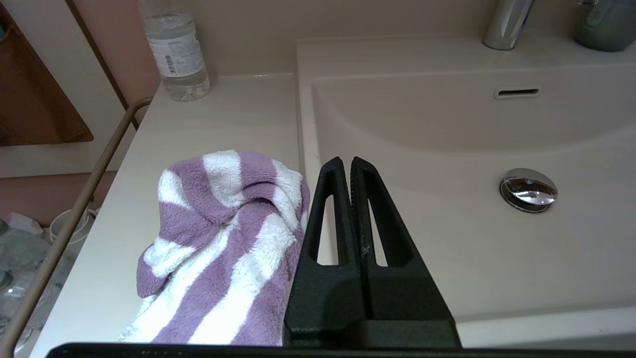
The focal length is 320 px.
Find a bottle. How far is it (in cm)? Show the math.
Location: (169, 23)
Edge pixels: (153, 53), (198, 40)
Size in the image = sqrt((198 - 153)^2 + (53 - 40)^2) = 47 px
Actual size ≈ 6.0 cm
Distance = focal length * actual size / size in the image = 320 * 6.0 / 47 = 40.9 cm
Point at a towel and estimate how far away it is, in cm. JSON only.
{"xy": [219, 259], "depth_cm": 22.5}
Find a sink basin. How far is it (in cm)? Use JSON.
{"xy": [453, 111], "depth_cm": 44.6}
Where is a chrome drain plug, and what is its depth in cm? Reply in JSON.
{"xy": [528, 190], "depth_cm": 40.5}
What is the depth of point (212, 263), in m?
0.225
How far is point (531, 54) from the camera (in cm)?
44.4
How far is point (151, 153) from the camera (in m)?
0.396
